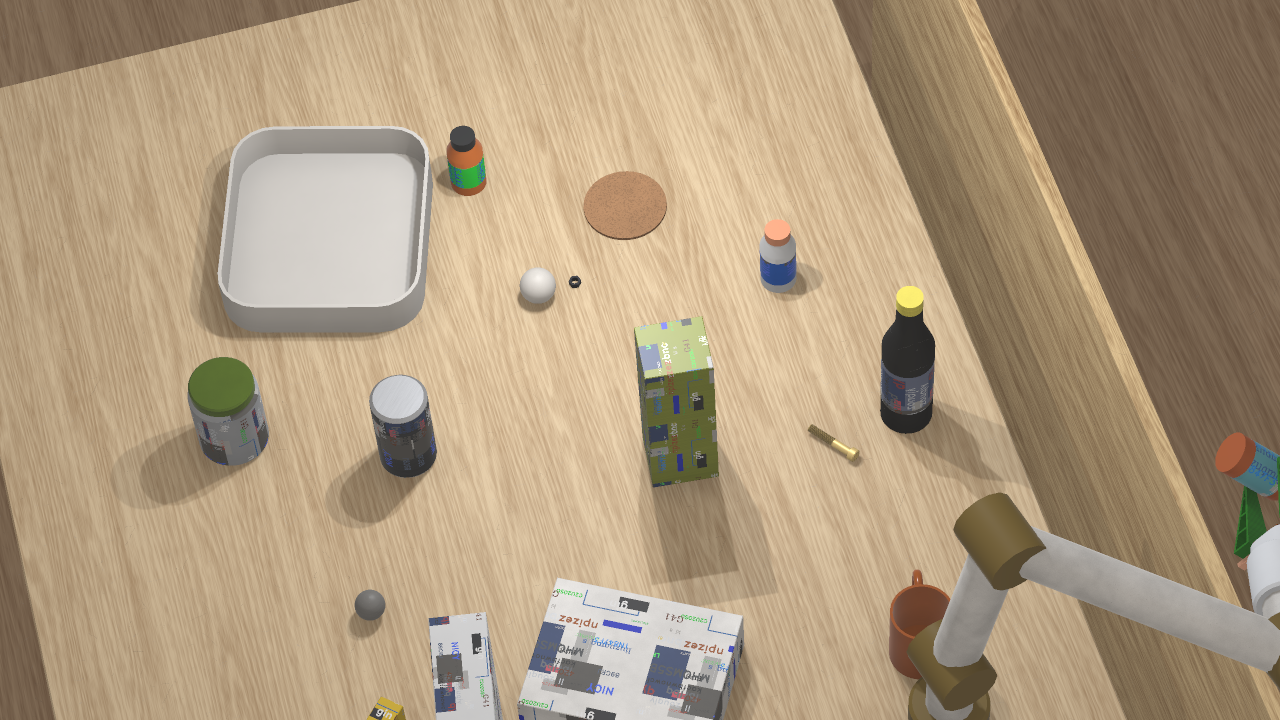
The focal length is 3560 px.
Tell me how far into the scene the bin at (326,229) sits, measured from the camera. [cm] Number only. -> 429
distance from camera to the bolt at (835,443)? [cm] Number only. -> 407
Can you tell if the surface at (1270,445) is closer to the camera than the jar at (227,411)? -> No
